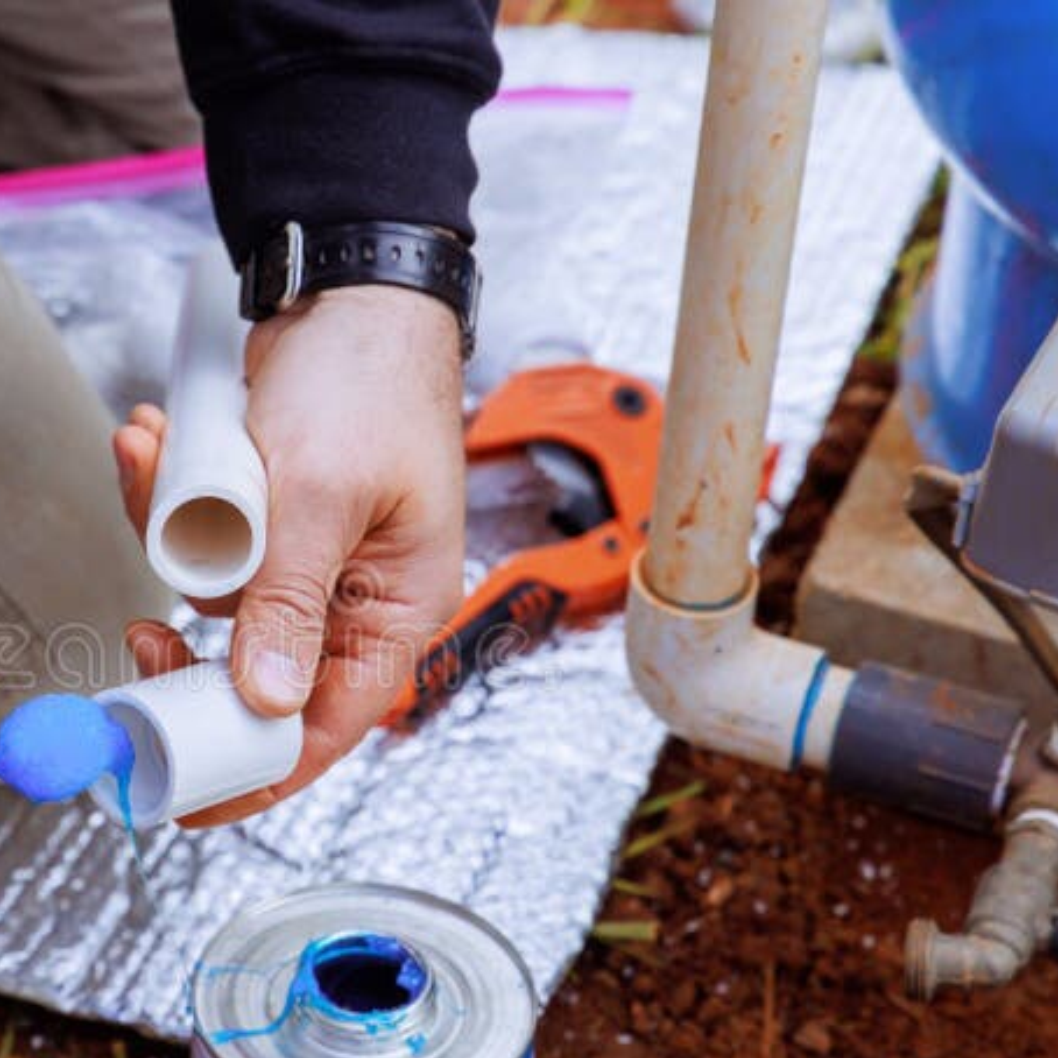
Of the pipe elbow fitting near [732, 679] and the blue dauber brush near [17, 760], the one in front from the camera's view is the blue dauber brush.
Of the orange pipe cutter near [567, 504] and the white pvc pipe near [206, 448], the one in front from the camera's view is the white pvc pipe.
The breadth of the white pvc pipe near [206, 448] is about one inch.
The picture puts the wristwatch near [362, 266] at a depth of thirty inches.
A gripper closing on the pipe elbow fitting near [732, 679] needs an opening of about two inches.
